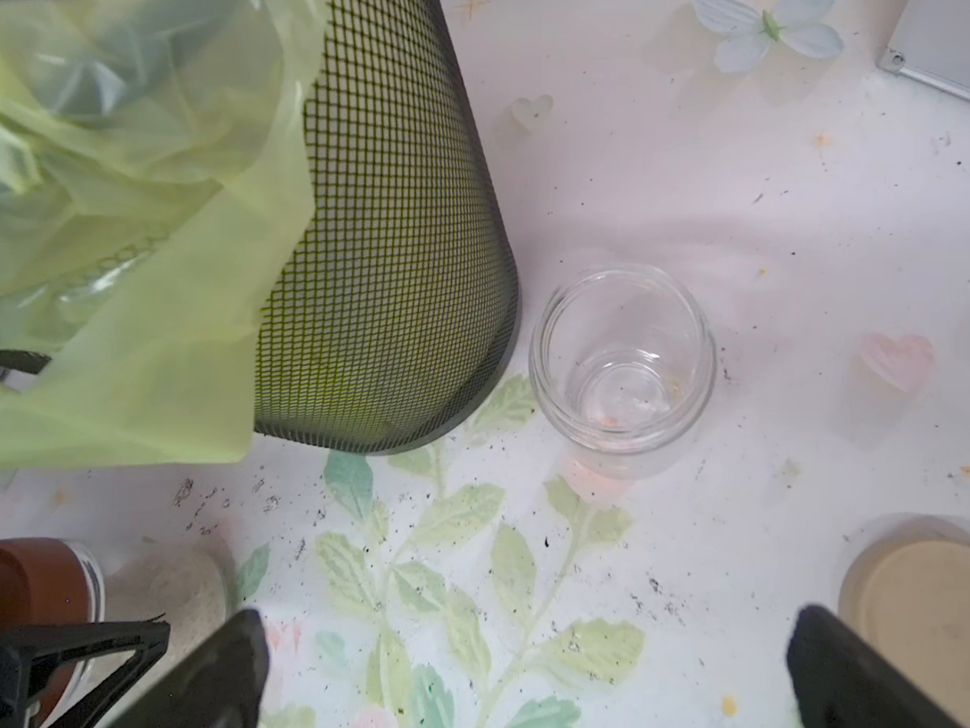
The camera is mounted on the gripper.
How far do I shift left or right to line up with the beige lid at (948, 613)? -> Right by 194 millimetres
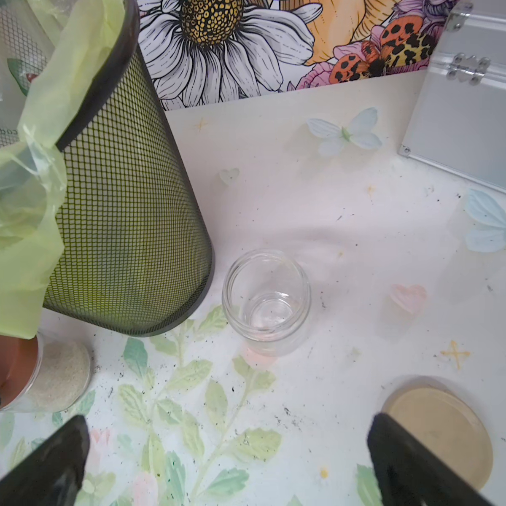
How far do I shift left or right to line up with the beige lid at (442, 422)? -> Right by 194 millimetres
